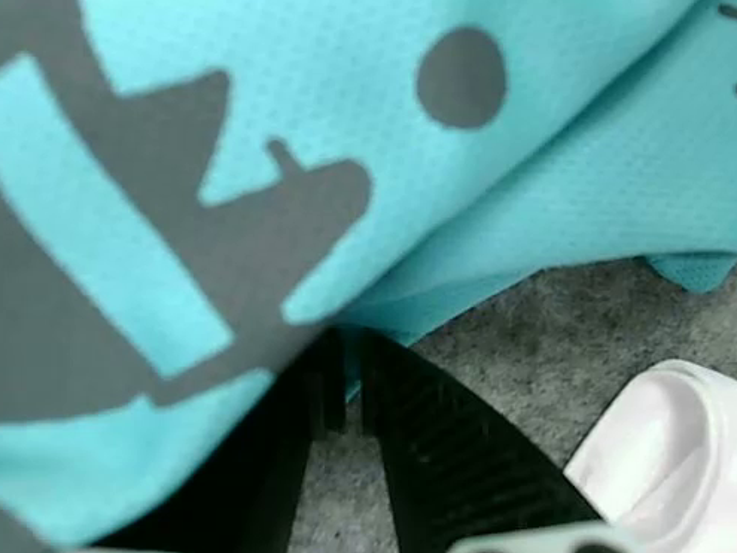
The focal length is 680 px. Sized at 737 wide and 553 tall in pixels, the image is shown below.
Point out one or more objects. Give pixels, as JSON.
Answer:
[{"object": "teal shirt", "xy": [356, 69]}]

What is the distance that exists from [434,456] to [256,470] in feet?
0.079

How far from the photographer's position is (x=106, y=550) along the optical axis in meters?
0.075

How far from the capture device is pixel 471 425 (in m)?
0.100

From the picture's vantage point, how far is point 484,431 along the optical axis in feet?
0.322

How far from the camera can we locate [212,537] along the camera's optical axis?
0.266 ft

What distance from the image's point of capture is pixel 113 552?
2.95 inches

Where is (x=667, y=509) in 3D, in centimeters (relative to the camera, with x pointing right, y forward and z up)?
(5.9, 13.7, -4.6)

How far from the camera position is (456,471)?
0.091 metres

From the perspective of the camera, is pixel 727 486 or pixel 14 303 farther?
pixel 727 486

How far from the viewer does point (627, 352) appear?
0.134 m

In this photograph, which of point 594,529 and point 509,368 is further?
point 509,368

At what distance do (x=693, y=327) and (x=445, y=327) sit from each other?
0.049 m

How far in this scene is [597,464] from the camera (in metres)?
0.135

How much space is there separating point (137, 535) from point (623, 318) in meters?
0.095

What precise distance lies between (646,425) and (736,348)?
0.024 metres

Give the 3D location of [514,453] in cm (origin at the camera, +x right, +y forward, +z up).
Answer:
(2.0, 9.4, -2.4)

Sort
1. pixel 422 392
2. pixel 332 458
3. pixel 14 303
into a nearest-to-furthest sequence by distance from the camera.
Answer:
1. pixel 14 303
2. pixel 422 392
3. pixel 332 458
